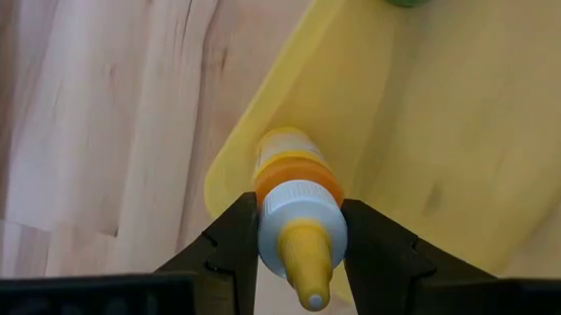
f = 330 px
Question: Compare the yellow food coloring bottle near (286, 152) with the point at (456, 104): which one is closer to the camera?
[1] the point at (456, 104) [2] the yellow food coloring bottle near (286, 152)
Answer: [2]

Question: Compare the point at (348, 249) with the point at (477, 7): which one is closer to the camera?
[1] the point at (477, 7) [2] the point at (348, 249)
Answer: [2]

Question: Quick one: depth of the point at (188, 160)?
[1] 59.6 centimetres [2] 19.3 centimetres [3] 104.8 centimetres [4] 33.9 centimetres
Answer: [2]

